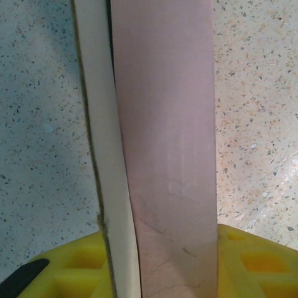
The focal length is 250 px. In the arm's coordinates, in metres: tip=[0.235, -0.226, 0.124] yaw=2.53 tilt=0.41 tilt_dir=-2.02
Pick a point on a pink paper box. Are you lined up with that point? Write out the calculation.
Pink paper box: at (164, 121)
Spot straight below the gripper: (177, 236)
Gap right in the image ≈ -0.002 m
Gap up in the image ≈ 0.043 m
Image right, in the arm's axes = (cos(yaw), sin(yaw)) = (cos(2.53), sin(2.53)) = (-0.819, 0.574)
Image up, in the arm's axes = (-sin(yaw), cos(yaw)) = (-0.574, -0.819)
Move = gap right · image right + gap up · image up = -0.002 · (-0.819, 0.574) + 0.043 · (-0.574, -0.819) = (-0.023, -0.036) m
Goal = tip + move = (0.235, -0.226) + (-0.023, -0.036) = (0.212, -0.262) m
Distance to move = √((-0.023)² + (-0.036)²) = 0.043 m
Lined up (within 0.02 m)? 0.043 ≥ 0.02, so no
